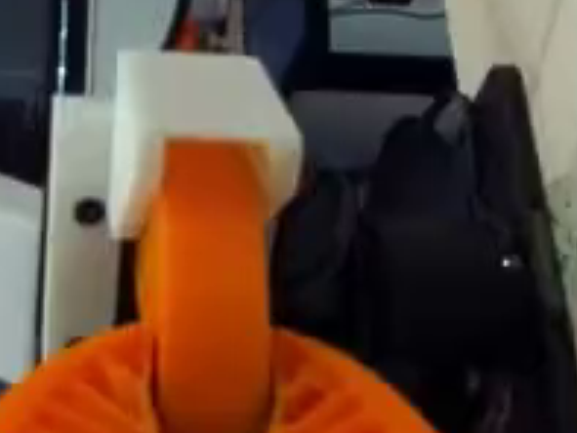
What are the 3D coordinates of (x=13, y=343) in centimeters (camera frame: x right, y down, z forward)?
(-8.0, 3.7, 30.2)

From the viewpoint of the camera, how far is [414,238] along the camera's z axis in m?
0.435

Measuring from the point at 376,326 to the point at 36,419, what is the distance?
294 mm

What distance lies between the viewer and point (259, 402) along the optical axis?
0.148 meters

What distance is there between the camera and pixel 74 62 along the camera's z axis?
245.5 cm

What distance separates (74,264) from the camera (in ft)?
0.898

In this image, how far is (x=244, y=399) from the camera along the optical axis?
0.147 meters

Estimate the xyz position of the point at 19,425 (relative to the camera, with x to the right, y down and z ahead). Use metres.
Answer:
(-0.035, 0.027, 0.135)

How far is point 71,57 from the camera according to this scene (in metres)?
2.454

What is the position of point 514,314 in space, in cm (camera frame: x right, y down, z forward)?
(8.8, 3.9, 42.9)

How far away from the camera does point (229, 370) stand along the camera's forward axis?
14.7 cm

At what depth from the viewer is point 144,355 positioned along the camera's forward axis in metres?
0.153

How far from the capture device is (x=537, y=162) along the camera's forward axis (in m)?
0.457
